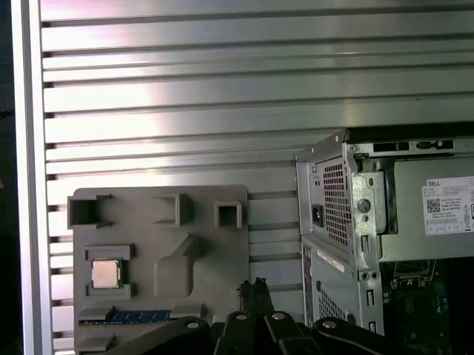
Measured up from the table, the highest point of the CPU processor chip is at 21 millimetres.
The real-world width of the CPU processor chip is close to 34 millimetres.
